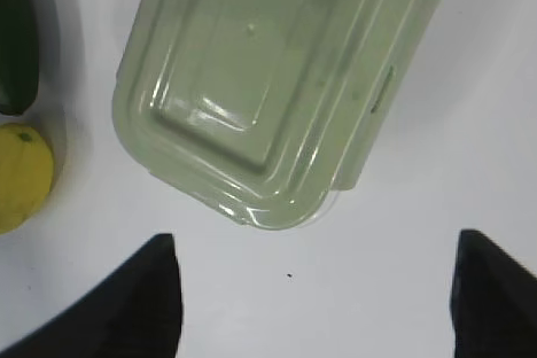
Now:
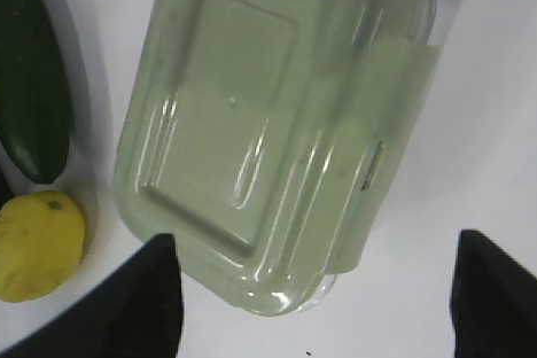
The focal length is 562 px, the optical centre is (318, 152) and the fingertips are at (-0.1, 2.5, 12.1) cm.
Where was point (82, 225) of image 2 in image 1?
[50, 159]
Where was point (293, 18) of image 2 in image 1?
out of view
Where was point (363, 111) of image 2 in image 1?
[380, 39]
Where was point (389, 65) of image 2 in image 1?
out of view
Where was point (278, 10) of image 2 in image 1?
out of view
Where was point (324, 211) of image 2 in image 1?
[336, 131]
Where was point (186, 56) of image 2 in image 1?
out of view
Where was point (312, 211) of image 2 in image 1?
[327, 131]
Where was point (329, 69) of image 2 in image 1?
out of view
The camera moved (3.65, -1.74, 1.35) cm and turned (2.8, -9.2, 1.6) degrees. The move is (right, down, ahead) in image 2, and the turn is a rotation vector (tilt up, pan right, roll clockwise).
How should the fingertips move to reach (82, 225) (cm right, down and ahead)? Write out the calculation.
Match in image 1: (50, 159)
Lens distortion: small
Corrected for the turn = (50, 159) rotated by (-2.8, 9.2, -1.6) degrees = (154, 191)
Disparity in x = 154 − 82 = 72 px
Pixels from centre = 154 − 318 = -164 px
Depth = (focal length × move right − pixels from centre × move ahead) / disparity = (562 × 3.65 − (-164) × 1.35) / 72 = (2051.3 − (-221.4)) / 72 = 2272.7 / 72 = 31.6 cm
Right of the camera = (x − centre x) × depth / focal length = (82 − 318) × 31.6 / 562 = -13.3 cm
Down from the camera = (y − centre y) × depth / focal length = (225 − 152) × 31.6 / 562 = 4.1 cm
From the fingertips = (right, down, depth) − fingertips = (-13.3, 4.1, 31.6) − (-0.1, 2.5, 12.1) = (-13.2, 1.6, 19.5) cm
Is that point where the fingertips would close? no
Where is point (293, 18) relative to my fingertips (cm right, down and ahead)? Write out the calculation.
Match in image 1: out of view, so can't triangulate
Depth ≈ 17.8 cm
Right of the camera = (x − centre x) × depth / focal length = (293 − 318) × 17.8 / 562 = -0.8 cm
Down from the camera = (y − centre y) × depth / focal length = (18 − 152) × 17.8 / 562 = -4.2 cm
From the fingertips = (right, down, depth) − fingertips = (-0.8, -4.2, 17.8) − (-0.1, 2.5, 12.1) = (-0.7, -6.7, 5.7) cm
Is that point where the fingertips would close? no
